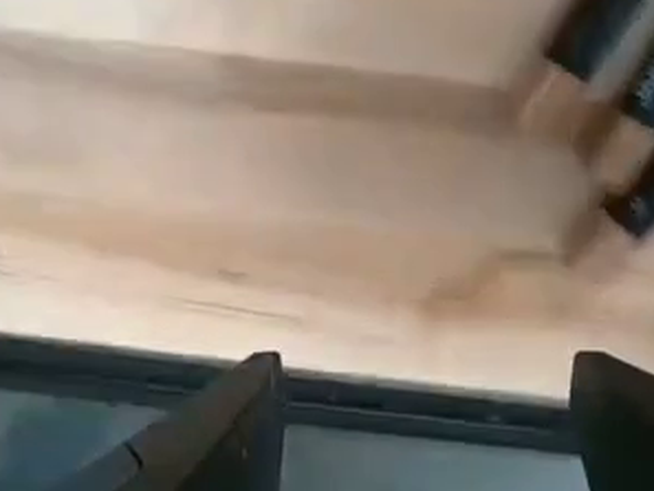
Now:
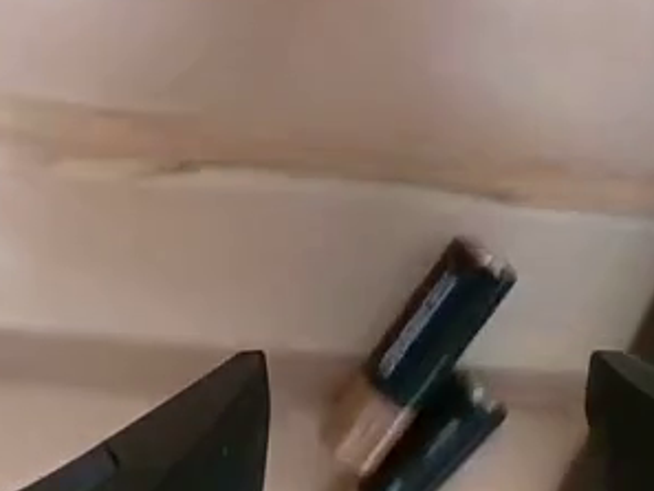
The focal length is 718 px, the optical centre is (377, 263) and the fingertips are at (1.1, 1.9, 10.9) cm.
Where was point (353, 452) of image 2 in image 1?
[609, 168]
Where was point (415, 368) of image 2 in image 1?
out of view
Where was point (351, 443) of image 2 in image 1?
[608, 161]
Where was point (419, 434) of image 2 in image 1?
out of view
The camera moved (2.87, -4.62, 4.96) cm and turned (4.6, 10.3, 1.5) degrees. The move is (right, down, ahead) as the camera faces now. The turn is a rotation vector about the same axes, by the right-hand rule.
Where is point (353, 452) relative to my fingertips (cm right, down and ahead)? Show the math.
In image 1: (609, 168)
Lens distortion: small
Without the rotation = (609, 168) rotated by (-4.6, -10.3, -1.5) degrees = (470, 225)
Parallax in y = 225 - 452 = -227 px
Pixels from centre = 225 - 263 = -38 px
Depth = (focal length · move down - pixels from centre · move ahead) / parallax = (718 · (-4.62) - (-38) · 4.96) / (-227) = (-3317.16 - (-188.48)) / (-227) = -3128.68 / (-227) = 13.8 cm
Right of the camera = (x - centre x) · depth / focal length = (353 - 377) · 13.8 / 718 = -0.5 cm
Down from the camera = (y - centre y) · depth / focal length = (452 - 263) · 13.8 / 718 = 3.6 cm
Offset = (right, down, depth) - fingertips = (-0.5, 3.6, 13.8) - (1.1, 1.9, 10.9) = (-1.6, 1.7, 2.9) cm
Between the fingers? no
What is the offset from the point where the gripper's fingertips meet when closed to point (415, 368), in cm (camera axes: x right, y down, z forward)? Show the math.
In image 1: out of view, so can't triangulate
Depth ≈ 13.4 cm
Right of the camera = (x - centre x) · depth / focal length = (415 - 377) · 13.4 / 718 = 0.7 cm
Down from the camera = (y - centre y) · depth / focal length = (368 - 263) · 13.4 / 718 = 2.0 cm
Offset = (right, down, depth) - fingertips = (0.7, 2.0, 13.4) - (1.1, 1.9, 10.9) = (-0.4, 0.1, 2.5) cm
Between the fingers? no
